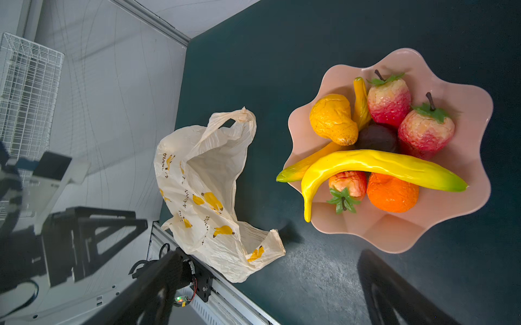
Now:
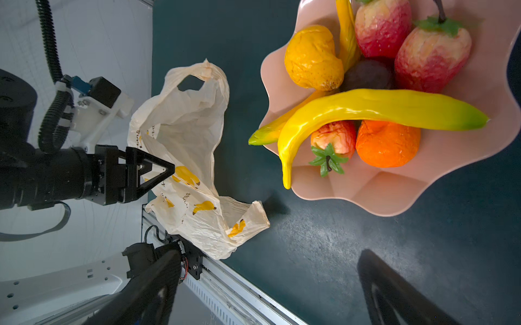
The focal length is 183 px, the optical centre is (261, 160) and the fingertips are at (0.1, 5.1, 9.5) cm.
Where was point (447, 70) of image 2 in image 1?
[437, 144]
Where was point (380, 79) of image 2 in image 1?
[387, 142]
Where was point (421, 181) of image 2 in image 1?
[419, 226]
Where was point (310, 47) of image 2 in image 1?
[333, 111]
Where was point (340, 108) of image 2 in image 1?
[356, 162]
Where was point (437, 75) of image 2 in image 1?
[430, 146]
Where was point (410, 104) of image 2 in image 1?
[411, 167]
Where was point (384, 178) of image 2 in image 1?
[389, 220]
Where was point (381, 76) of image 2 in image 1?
[387, 140]
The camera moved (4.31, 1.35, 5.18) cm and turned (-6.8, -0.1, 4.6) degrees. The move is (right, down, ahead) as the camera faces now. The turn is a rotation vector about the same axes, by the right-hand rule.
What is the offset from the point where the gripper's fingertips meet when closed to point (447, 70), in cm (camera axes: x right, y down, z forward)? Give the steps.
Match in image 1: (437, 144)
Lens distortion: small, but non-square pixels can throw off triangulation
Estimated depth: about 15.9 cm
Right of the camera: about 16.2 cm
Down from the camera: about -7.3 cm
Offset = (right, down, depth) - fingertips = (16.2, -7.3, 15.9) - (0.1, 5.1, 9.5) = (16.1, -12.4, 6.4) cm
Between the fingers? no
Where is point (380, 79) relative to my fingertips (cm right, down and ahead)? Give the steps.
Match in image 1: (387, 142)
Lens distortion: small, but non-square pixels can throw off triangulation
Estimated depth: about 19.0 cm
Right of the camera: about 12.4 cm
Down from the camera: about -7.9 cm
Offset = (right, down, depth) - fingertips = (12.4, -7.9, 19.0) - (0.1, 5.1, 9.5) = (12.3, -13.0, 9.5) cm
Between the fingers? no
